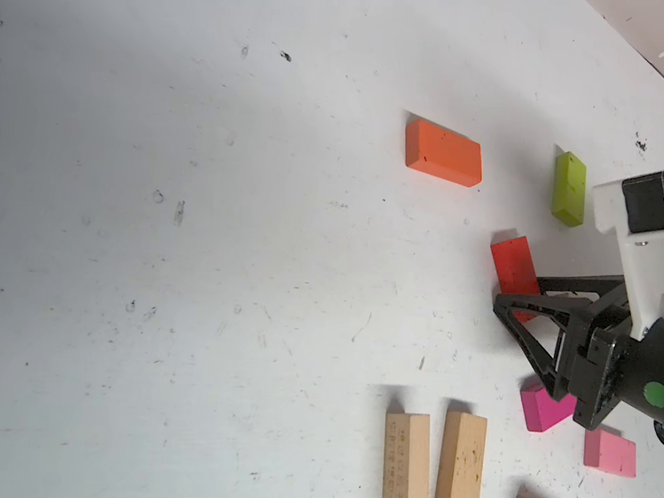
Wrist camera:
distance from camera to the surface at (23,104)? 23.1 centimeters
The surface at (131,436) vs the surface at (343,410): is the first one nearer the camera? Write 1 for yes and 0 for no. 1
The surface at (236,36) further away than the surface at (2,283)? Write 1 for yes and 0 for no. 1
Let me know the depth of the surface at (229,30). 28.0 centimeters
